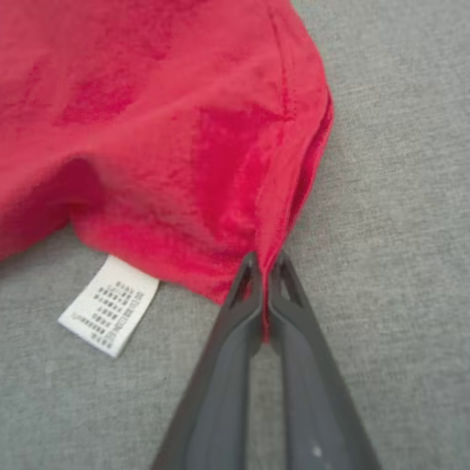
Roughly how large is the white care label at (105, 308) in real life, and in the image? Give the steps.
Actual size ≈ 2.9 cm
Edge pixels: (85, 341), (132, 267)
Apparent size = sqrt((132 - 85)^2 + (341 - 267)^2) = 88 px
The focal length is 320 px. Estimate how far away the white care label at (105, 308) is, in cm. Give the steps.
Depth = focal length * actual size / apparent size = 320 * 2.9 / 88 = 10.5 cm
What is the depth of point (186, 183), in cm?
11.4
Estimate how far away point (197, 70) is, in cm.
14.5
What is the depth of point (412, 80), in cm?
13.1
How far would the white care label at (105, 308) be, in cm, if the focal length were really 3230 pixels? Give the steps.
Depth = focal length * actual size / apparent size = 3230 * 2.9 / 88 = 106.4 cm
